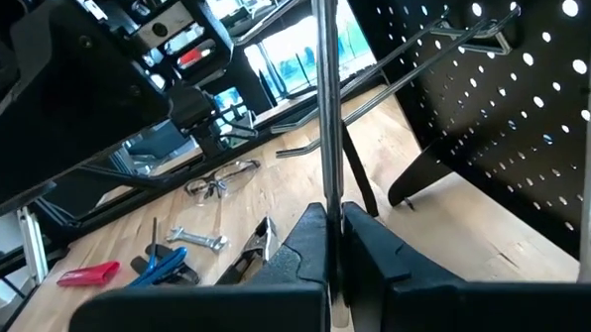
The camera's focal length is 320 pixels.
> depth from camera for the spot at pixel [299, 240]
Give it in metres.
Around 0.077 metres.
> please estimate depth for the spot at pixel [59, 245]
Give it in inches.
It's roughly 25.6 inches from the lens.
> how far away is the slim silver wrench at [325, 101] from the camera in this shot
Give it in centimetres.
It's about 8.5 centimetres away.
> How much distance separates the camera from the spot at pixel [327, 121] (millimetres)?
It's roughly 87 millimetres from the lens.
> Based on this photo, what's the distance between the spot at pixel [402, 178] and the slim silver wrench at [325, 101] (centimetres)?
28.1 centimetres or so.
